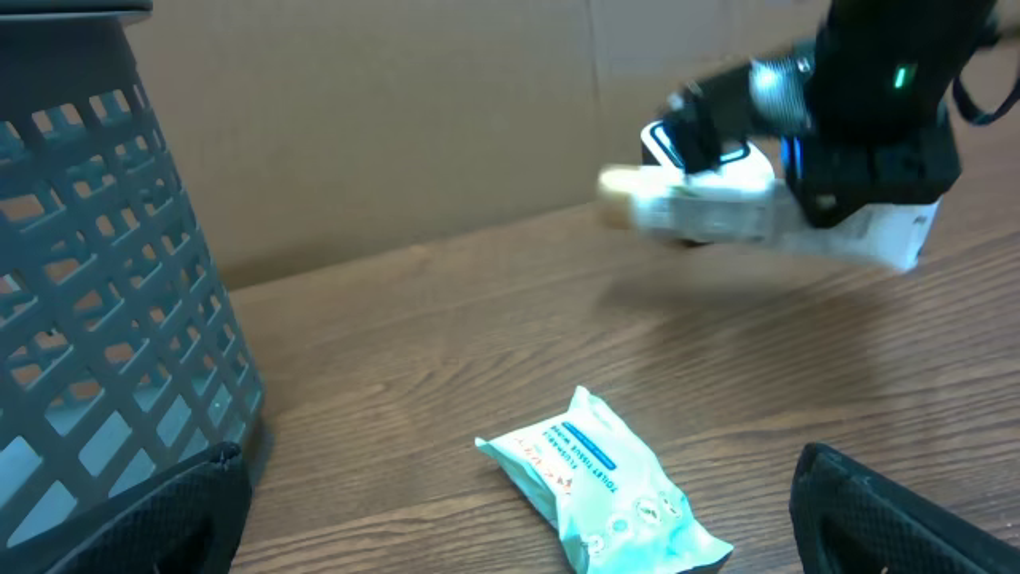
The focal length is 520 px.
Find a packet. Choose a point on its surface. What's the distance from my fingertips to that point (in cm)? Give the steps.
Where the fingertips would meet: pixel (507, 472), depth ≈ 9.5 cm
Packet: pixel (579, 463), depth ≈ 26.0 cm
Ahead = object depth - fingertip depth = 26.0 - 9.5 = 16.5 cm
Right of the fingertips ≈ 3.5 cm
Down from the fingertips ≈ 5.4 cm
Distance = sqrt(ahead^2 + right^2 + down^2) = sqrt(16.5^2 + 3.5^2 + 5.4^2) = 17.7 cm
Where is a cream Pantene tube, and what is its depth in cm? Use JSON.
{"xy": [730, 206], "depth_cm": 33.8}
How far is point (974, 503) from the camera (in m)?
0.231
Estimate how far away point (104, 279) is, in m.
0.222
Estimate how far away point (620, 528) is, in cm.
22.4
